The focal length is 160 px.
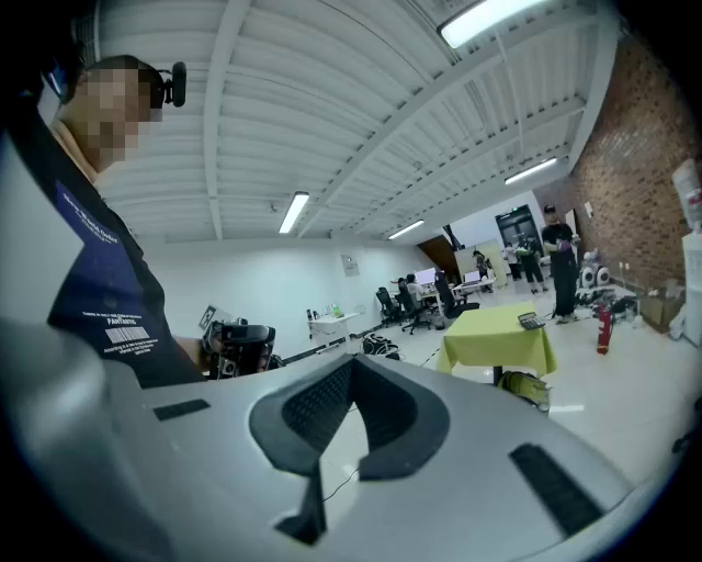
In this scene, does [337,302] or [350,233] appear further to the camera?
[350,233]

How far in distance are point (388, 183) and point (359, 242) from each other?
2.22 m

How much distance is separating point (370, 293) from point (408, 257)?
2626 millimetres

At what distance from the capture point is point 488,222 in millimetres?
6730

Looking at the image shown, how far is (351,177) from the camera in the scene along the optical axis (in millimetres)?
2197

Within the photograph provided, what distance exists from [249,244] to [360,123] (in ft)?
10.16

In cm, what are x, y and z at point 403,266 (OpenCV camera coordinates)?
(184.5, -35.8, 594.1)

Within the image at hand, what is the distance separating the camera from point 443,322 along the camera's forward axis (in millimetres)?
3148

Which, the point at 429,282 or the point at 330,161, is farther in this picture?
the point at 429,282

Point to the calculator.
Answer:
[532,319]

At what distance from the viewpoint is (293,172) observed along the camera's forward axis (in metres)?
2.10

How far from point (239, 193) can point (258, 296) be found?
198.0cm

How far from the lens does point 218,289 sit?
8.898 feet

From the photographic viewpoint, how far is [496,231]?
659.9 centimetres

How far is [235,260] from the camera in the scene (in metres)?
3.00

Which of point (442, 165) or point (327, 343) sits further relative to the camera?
point (327, 343)

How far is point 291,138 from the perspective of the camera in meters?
1.54

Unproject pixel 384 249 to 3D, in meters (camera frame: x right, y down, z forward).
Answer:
(1.069, -0.888, 5.520)
